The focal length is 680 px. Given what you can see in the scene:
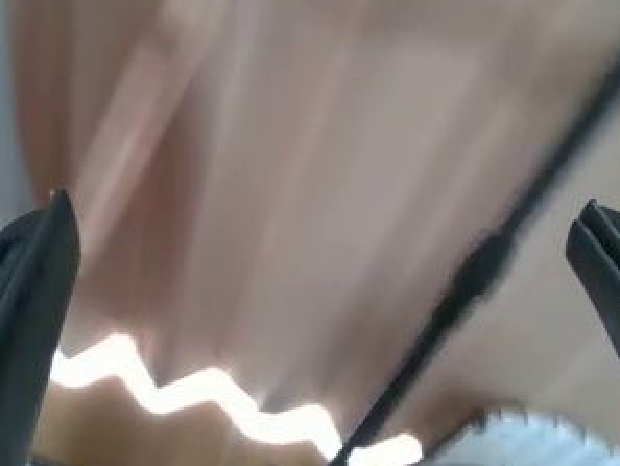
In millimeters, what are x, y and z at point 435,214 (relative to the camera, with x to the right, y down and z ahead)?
(158, -22, 868)

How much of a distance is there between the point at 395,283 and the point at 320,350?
0.671ft

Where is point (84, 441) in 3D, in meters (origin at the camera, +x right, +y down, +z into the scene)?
(-0.370, 0.344, 1.084)

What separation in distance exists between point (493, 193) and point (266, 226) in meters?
0.298

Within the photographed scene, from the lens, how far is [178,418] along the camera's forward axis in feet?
3.803

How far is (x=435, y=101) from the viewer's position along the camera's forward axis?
2.476 feet

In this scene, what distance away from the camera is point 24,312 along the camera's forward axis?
0.426 ft

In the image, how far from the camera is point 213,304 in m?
1.049

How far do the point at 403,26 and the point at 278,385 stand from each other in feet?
2.293

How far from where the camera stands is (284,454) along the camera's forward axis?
46.41 inches

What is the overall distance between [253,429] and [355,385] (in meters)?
0.202

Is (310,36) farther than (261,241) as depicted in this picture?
No

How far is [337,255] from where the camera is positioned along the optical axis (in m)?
0.942

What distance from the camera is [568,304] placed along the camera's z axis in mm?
942

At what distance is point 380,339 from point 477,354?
0.487 ft

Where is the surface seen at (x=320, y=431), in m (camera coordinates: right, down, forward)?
(0.019, 0.364, 1.226)

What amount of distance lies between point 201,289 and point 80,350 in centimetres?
31.1

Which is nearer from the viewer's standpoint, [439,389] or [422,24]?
[422,24]

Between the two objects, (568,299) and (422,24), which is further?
(568,299)

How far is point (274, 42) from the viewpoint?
28.65 inches

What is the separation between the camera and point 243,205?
89.7 cm
